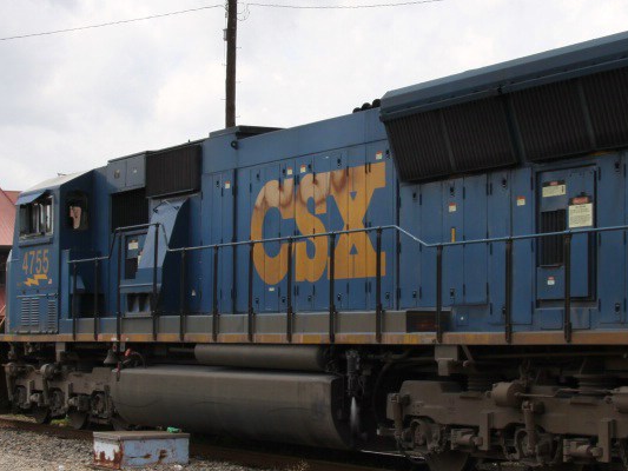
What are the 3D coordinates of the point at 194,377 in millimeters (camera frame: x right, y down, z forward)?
(-1398, 1671, 13397)

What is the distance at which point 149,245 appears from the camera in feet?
48.3

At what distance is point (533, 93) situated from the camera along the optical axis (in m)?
10.1

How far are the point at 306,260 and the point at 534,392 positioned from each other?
400 cm

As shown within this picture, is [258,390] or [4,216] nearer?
[258,390]

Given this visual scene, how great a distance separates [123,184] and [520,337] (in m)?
8.20

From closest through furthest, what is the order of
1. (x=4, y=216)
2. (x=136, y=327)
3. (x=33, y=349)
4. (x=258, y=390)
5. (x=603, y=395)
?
(x=603, y=395) < (x=258, y=390) < (x=136, y=327) < (x=33, y=349) < (x=4, y=216)

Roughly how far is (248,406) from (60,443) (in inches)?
150

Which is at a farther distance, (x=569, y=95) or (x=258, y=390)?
(x=258, y=390)

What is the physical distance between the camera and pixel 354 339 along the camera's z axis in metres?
11.3

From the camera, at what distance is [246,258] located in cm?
1372

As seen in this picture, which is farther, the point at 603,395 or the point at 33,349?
the point at 33,349

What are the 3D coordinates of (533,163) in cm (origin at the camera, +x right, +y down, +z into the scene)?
(199, -66, 1027)

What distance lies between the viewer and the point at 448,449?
10581mm

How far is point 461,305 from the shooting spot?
10806mm

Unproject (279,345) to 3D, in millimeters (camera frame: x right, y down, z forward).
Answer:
(-370, 1198, 12350)

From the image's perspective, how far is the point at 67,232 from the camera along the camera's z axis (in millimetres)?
16582

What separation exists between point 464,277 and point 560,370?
1.63m

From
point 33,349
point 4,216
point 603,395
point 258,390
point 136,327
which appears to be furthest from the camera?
point 4,216

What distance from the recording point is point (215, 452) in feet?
44.7

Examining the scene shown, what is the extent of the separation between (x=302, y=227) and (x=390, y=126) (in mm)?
2023

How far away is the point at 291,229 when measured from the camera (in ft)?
43.7

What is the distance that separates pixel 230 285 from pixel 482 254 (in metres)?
4.24
